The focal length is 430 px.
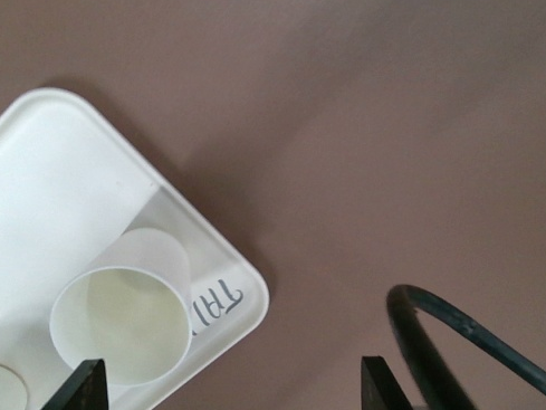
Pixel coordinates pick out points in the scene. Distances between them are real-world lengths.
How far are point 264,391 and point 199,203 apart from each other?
0.172 m

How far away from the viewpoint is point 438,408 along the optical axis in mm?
86

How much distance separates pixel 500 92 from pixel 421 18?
7.5 cm

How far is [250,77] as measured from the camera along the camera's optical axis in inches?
10.93

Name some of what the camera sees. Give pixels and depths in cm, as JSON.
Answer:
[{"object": "tray", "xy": [26, 181], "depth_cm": 28.2}]

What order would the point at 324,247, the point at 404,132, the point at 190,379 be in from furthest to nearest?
the point at 190,379 → the point at 324,247 → the point at 404,132

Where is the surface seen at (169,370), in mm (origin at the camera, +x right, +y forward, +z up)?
(-60, 248, -96)

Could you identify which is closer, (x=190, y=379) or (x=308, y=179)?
(x=308, y=179)

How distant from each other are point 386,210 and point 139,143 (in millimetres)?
180

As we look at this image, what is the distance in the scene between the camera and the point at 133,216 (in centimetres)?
29.8

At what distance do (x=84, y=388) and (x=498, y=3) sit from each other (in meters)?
0.308

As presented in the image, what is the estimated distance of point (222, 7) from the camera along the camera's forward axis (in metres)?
0.263

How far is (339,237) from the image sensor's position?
318 mm

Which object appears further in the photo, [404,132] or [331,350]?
[331,350]

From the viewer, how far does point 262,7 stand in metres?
0.265

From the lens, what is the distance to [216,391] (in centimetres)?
35.4

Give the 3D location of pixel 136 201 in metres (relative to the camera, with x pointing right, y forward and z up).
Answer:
(-0.094, 0.295, 0.002)

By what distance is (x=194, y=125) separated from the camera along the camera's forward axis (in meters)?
0.285
